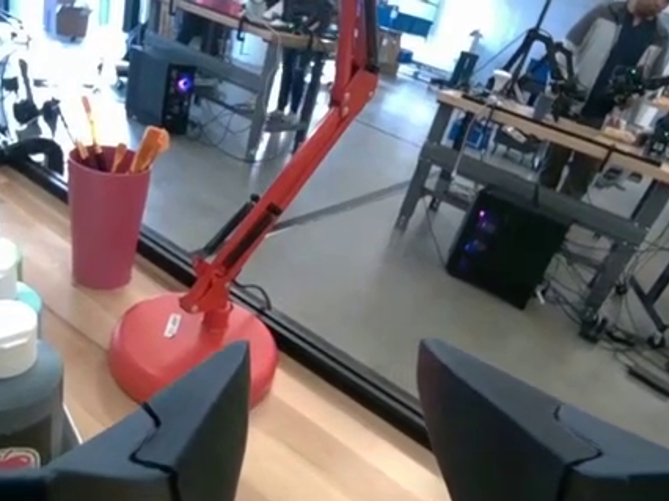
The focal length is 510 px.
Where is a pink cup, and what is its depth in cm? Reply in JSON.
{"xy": [106, 193], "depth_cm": 46.9}
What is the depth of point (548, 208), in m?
2.424
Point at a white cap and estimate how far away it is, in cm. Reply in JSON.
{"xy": [2, 321], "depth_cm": 21.1}
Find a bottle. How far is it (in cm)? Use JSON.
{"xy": [2, 371], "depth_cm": 21.3}
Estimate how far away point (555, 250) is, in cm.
243.2
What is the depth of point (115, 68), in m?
4.012
